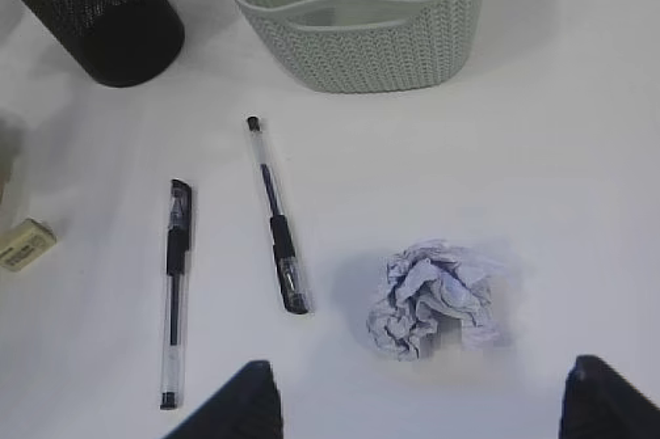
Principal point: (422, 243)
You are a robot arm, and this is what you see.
- Measured from the gripper fingertips, where does the eraser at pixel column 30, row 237 sit? Use millimeters and the camera axes x right, y down, z forward, and give x, y, z.
= (-246, -28, 289)
